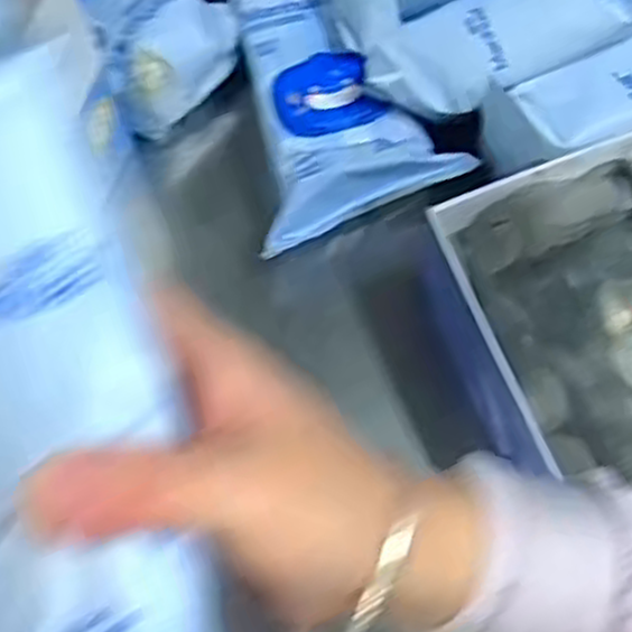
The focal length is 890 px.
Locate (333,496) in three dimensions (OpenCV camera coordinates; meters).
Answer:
(0.005, 0.046, 0.237)

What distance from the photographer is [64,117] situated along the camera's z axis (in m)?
0.598

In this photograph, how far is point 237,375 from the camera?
9.85 inches

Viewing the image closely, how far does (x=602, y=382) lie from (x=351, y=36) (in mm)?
293

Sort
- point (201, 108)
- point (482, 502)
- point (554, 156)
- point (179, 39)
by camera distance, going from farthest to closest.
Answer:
point (201, 108) > point (179, 39) > point (554, 156) > point (482, 502)

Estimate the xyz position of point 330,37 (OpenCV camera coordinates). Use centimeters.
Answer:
(1.0, -20.5, 64.2)

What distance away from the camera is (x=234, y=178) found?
71.5cm

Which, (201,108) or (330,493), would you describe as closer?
(330,493)

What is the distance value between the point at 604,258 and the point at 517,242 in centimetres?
5.9

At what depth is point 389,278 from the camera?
65.6cm

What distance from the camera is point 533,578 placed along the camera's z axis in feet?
0.851

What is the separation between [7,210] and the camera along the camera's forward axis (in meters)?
0.625

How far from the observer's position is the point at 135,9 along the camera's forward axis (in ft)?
2.075

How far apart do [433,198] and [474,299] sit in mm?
172

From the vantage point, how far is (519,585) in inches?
10.17

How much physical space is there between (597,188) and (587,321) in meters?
0.099

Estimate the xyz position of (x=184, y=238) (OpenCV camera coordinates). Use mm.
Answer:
(-106, -64, 730)

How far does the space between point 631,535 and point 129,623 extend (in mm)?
148

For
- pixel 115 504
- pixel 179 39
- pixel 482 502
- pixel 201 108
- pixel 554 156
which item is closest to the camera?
pixel 115 504

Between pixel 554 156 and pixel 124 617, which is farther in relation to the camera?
pixel 554 156

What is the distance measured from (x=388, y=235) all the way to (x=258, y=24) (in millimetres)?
192

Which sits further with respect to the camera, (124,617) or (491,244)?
(491,244)

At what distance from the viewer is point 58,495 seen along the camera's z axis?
22.0 centimetres
